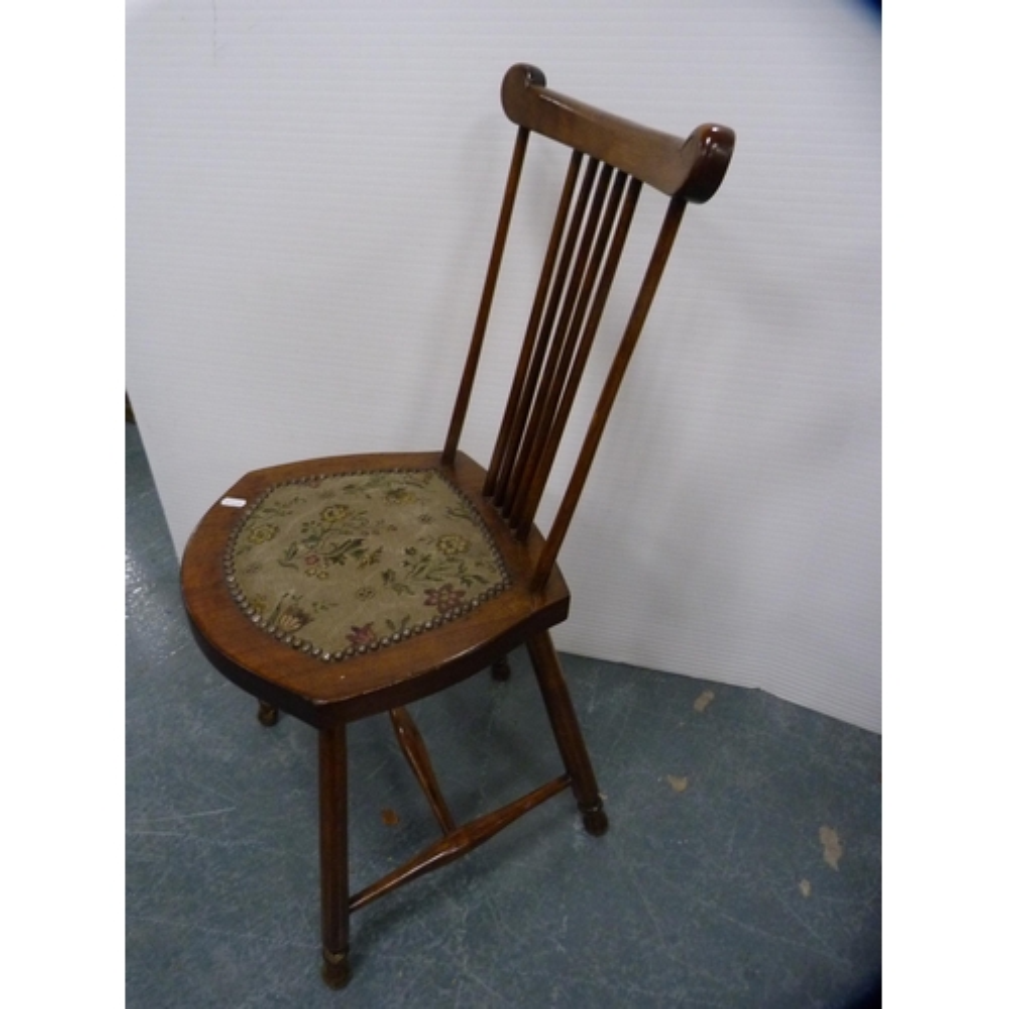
The range from the camera to the chair leg seen at 333,854 is 1000 mm.
From where the picture was taken, the chair back seen at 576,283 is about 959 mm away.
Seen from the camera, the embroidered seat cover seen at 362,559 lies at a depth of 990 mm.
The segment joining the chair back seen at 576,283 and the embroidered seat cover seen at 362,559 has a length of 379 mm.
Checking the point at 733,235 against the point at 394,673, the one with less depth is the point at 394,673.
